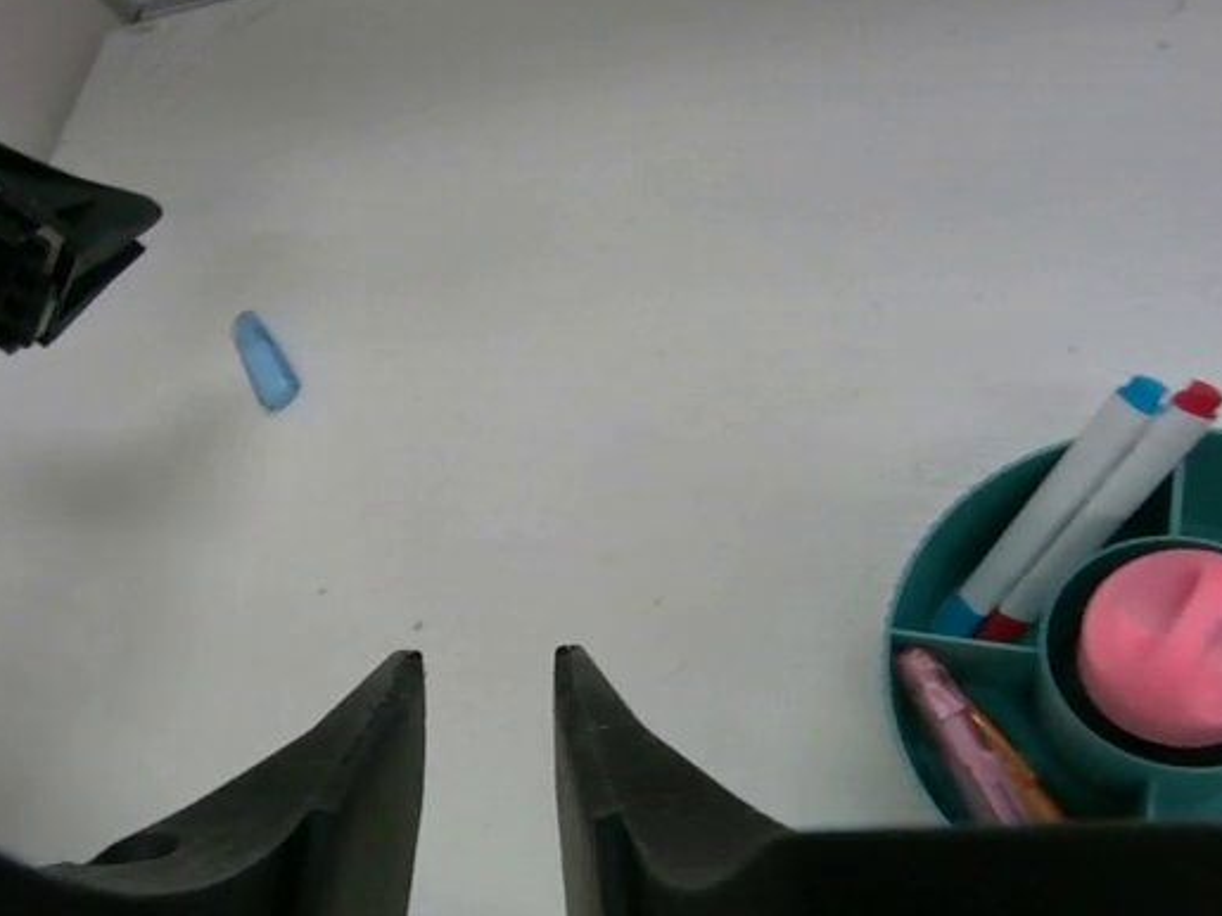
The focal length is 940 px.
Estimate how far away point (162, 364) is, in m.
0.654
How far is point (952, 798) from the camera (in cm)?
29.7
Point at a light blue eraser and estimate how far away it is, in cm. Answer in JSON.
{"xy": [266, 361], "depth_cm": 58.7}
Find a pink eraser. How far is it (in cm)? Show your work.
Pixel: (1178, 627)
Opposite edges: (1176, 551), (1176, 746)
Size in pixels = 746 − 551 = 195 px
Actual size ≈ 4.6 cm
Distance from the camera = focal length × actual size ÷ size in pixels = 940 × 4.6 ÷ 195 = 22.2 cm
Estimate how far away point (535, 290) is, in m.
0.527
